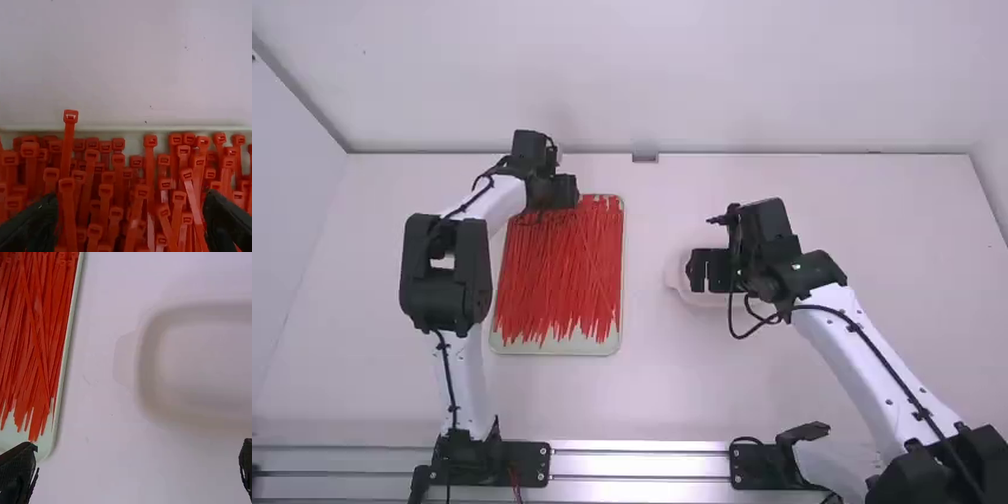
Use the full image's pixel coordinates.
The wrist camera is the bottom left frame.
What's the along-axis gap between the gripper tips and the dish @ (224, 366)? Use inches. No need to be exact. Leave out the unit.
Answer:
6
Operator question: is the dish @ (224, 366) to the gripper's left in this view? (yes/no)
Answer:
no
